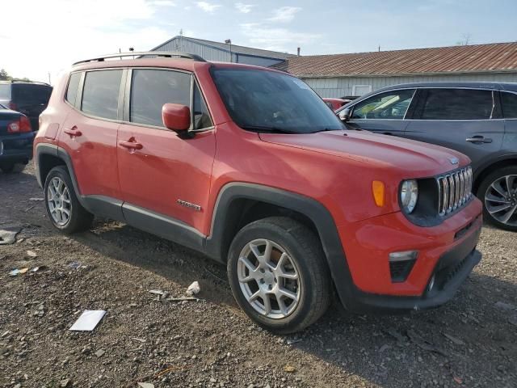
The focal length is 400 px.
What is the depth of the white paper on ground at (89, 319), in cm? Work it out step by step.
Edges: (69, 329), (106, 311)
True span ≈ 29.8 cm
Apparent span = √((106 − 69)² + (329 − 311)²) = 41 px
Distance = focal length × true span / apparent span = 400 × 29.8 / 41 = 290.7 cm
